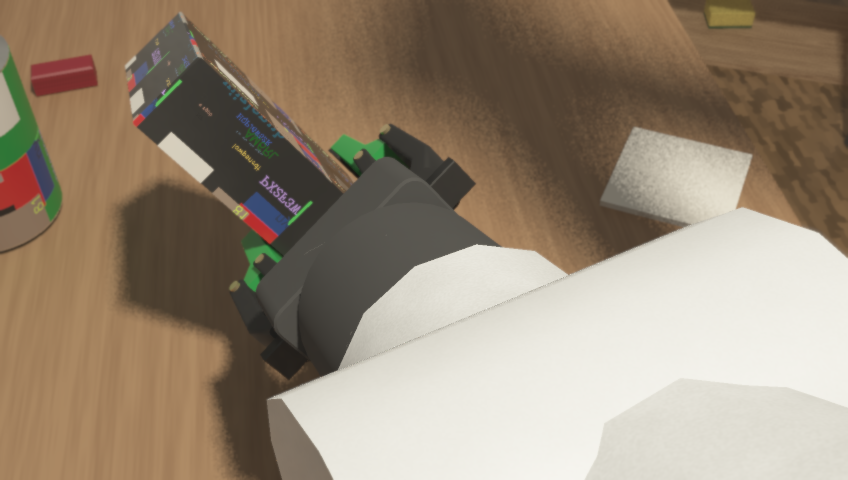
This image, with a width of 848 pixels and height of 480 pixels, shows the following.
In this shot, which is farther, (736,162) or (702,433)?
(736,162)

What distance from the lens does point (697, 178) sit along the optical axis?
599mm

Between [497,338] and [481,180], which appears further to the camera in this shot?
[481,180]

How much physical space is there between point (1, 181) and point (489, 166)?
10.85 inches

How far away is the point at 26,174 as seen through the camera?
0.554 metres

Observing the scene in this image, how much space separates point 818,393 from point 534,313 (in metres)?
0.056

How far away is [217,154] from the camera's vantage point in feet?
1.313

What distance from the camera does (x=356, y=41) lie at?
716 mm

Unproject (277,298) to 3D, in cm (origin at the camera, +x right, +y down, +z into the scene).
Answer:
(-4.8, 1.9, 33.5)

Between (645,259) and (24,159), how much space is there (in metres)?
0.423

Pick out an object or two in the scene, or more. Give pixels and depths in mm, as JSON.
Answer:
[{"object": "block", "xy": [63, 75], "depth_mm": 672}]

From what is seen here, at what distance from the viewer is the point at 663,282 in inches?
8.28

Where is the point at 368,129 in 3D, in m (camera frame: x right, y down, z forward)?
(-0.035, -0.070, 0.645)

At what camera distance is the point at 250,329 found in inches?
14.88

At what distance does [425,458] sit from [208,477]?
1.027ft

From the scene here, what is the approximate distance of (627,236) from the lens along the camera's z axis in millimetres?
571

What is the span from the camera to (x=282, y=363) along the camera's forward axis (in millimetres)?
367

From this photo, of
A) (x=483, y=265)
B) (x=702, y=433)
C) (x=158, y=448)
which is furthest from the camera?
(x=158, y=448)
